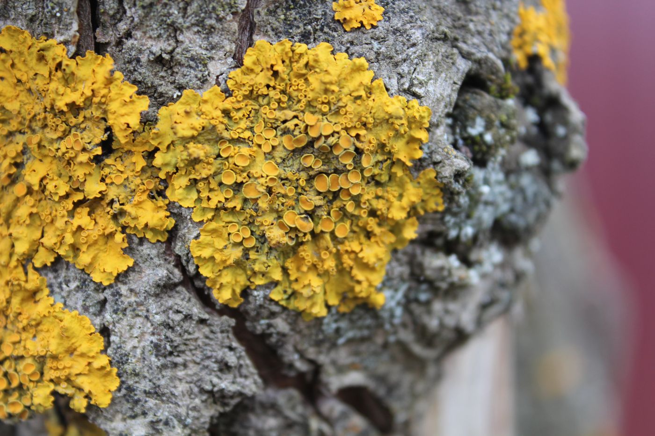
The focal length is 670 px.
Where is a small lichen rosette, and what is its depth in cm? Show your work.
Position in the image: (296, 177)
Edges: (185, 91), (391, 250)
Apparent size = sqrt((391 - 185)^2 + (250 - 91)^2) = 260 px
Physical size: about 4.2 cm
Distance = focal length * physical size / apparent size = 670 * 4.2 / 260 = 10.8 cm
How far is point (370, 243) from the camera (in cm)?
11.3
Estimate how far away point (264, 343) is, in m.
0.12
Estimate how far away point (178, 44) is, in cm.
10.8
